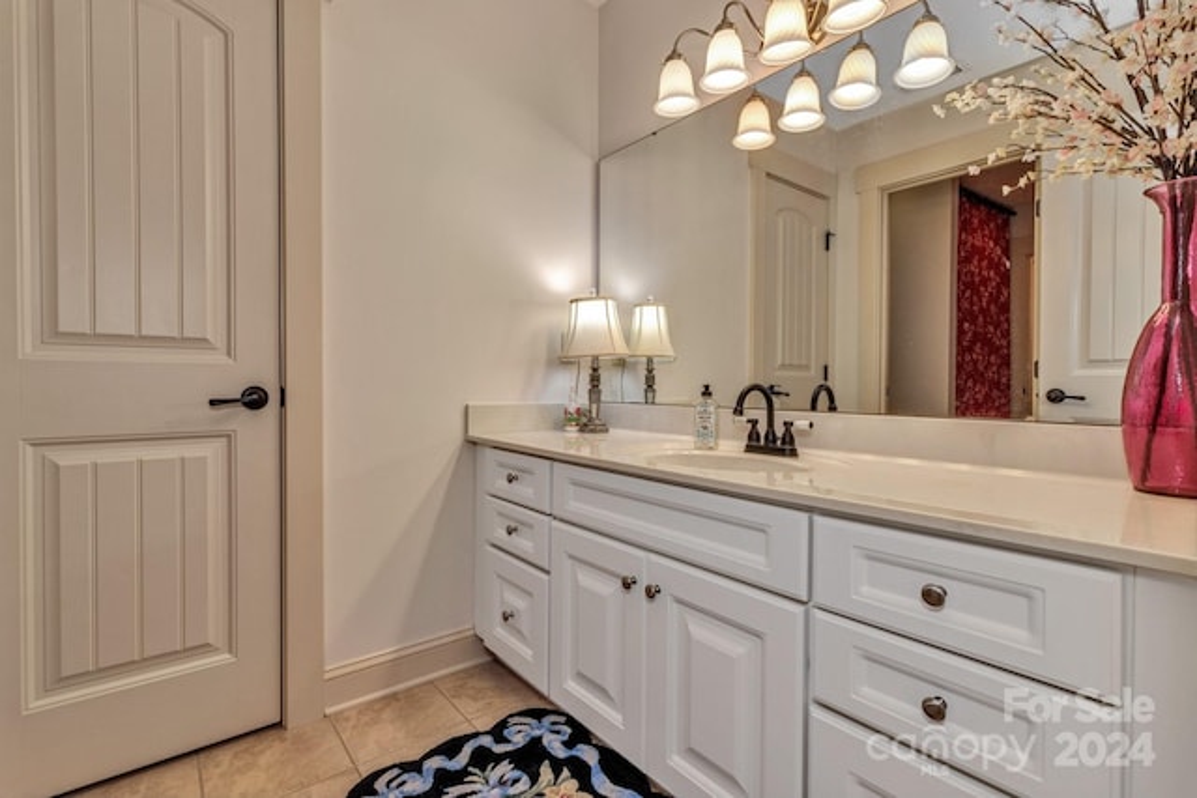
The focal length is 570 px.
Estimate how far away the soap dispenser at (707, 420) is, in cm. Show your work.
Endpoints: (705, 383), (705, 449)
Real span: about 19.3 cm
Span in pixels = 449 - 383 = 66 px
Distance = focal length * real span / span in pixels = 570 * 19.3 / 66 = 166.7 cm
